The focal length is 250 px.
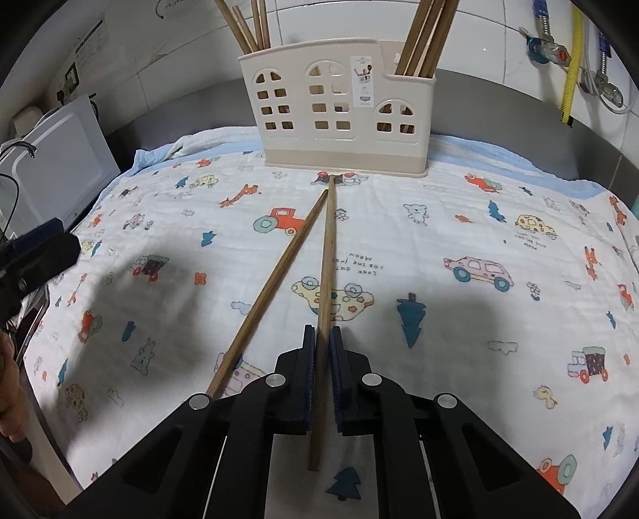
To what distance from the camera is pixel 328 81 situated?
0.174 meters

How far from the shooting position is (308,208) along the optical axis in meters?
0.210

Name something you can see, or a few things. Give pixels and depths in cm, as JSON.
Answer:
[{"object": "cream plastic utensil holder", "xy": [344, 108], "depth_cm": 19.3}, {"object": "cartoon-print cloth", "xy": [499, 224], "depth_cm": 17.4}]

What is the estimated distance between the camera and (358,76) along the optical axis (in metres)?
0.162

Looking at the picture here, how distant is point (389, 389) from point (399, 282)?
0.088m

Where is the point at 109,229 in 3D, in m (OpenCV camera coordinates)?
(-0.301, -0.060, 0.254)

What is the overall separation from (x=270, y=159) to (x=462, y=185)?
0.221m

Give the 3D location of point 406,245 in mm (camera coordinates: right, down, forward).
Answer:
(63, -19, 169)

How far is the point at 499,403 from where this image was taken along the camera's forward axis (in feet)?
0.300

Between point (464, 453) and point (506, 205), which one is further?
point (506, 205)

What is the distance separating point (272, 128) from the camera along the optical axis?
0.237 m

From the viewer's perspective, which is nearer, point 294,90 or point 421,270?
point 421,270

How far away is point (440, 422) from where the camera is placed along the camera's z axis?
55 millimetres

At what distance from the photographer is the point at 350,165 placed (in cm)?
24.1

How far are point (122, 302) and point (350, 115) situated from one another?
0.271 meters

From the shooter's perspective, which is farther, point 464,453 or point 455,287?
point 455,287

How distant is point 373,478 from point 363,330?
0.081 meters

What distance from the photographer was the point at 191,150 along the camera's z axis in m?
0.357
